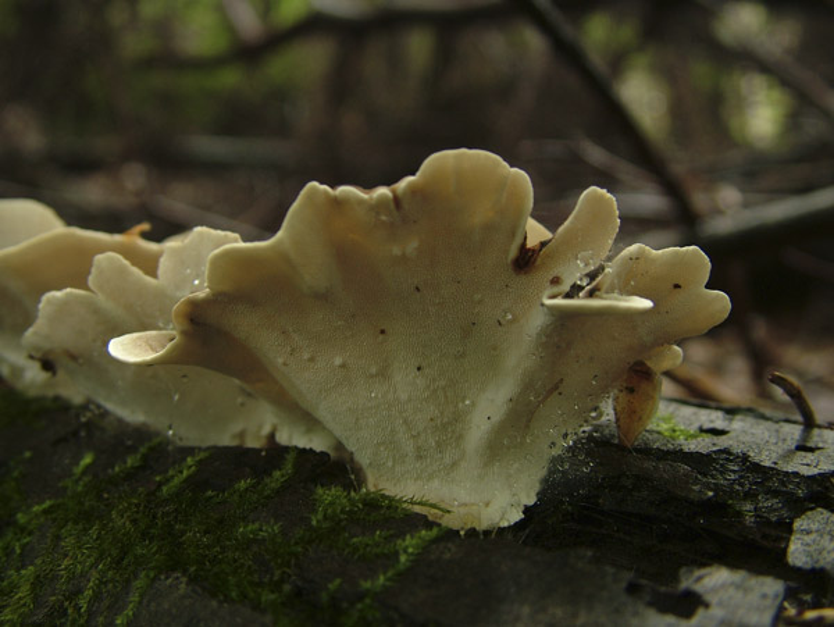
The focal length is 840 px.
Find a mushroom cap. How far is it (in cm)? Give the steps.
Position in the image: (439, 326)
Edge pixels: (114, 342), (710, 326)
Size in the image = √((710 − 114)² + (342 − 326)²) = 596 px
True size ≈ 6.8 cm
Distance from the camera = focal length × true size ÷ size in the image = 840 × 6.8 ÷ 596 = 9.6 cm
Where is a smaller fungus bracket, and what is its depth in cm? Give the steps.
Position in the image: (159, 387)
Edge pixels: (61, 289), (337, 451)
Size in the image = √((337 − 61)² + (451 − 289)²) = 320 px
True size ≈ 4.3 cm
Distance from the camera = focal length × true size ÷ size in the image = 840 × 4.3 ÷ 320 = 11.3 cm
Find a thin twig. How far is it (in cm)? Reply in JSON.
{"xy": [794, 396], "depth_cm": 11.2}
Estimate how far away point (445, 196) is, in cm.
8.8
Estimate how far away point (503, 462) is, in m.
0.100
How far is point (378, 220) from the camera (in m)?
0.090
